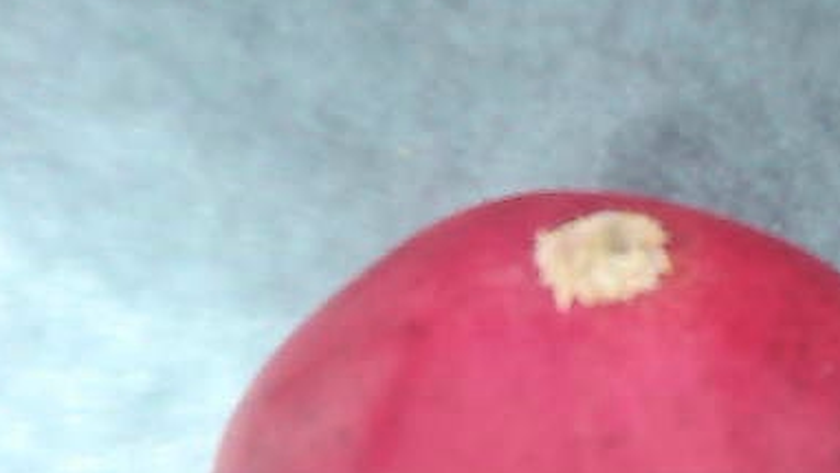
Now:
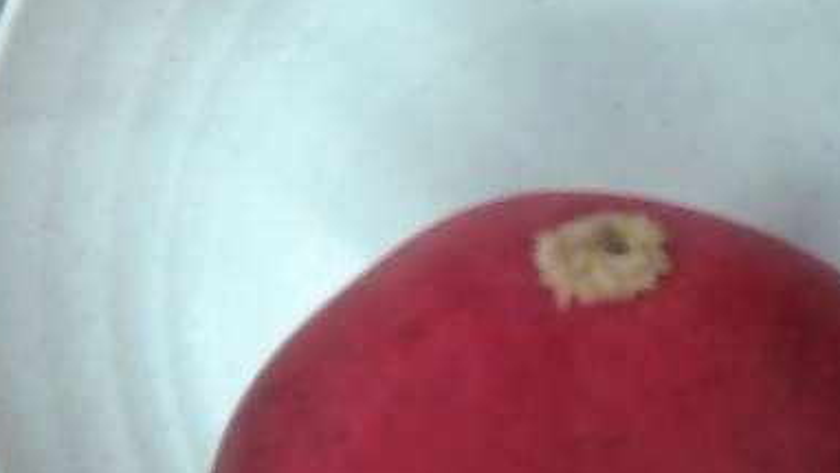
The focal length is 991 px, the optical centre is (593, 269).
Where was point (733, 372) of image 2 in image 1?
moved
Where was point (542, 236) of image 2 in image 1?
moved
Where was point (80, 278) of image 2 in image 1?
out of view
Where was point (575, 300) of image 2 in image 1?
moved
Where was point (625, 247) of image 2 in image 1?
moved
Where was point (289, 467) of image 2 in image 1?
on the gripper
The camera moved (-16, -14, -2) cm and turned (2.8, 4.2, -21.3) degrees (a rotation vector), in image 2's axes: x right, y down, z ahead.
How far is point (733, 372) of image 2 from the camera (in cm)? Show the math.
Same point in image 1: it moved, so can't triangulate
Depth by eye ≈ 7.5 cm
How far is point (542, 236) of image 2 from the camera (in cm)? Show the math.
Same point in image 1: it moved, so can't triangulate
Depth by eye ≈ 8.4 cm
